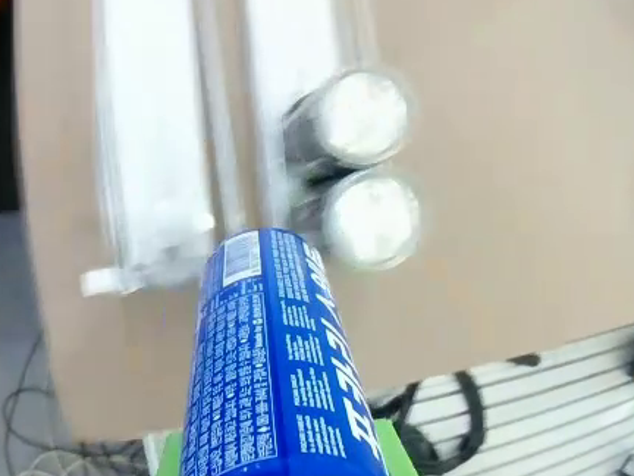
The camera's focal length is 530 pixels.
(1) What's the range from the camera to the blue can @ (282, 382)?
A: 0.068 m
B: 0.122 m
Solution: B: 0.122 m
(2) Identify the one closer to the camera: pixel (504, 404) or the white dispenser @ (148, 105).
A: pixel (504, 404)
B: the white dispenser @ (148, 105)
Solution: B: the white dispenser @ (148, 105)
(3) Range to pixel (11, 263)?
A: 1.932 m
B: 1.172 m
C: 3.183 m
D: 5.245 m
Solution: B: 1.172 m
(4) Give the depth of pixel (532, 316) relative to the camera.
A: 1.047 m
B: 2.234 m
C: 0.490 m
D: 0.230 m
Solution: C: 0.490 m
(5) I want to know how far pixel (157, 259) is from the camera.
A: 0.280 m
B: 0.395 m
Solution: B: 0.395 m
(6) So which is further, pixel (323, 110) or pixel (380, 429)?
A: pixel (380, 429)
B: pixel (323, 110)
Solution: B: pixel (323, 110)
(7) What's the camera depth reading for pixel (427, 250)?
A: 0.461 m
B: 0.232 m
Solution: A: 0.461 m
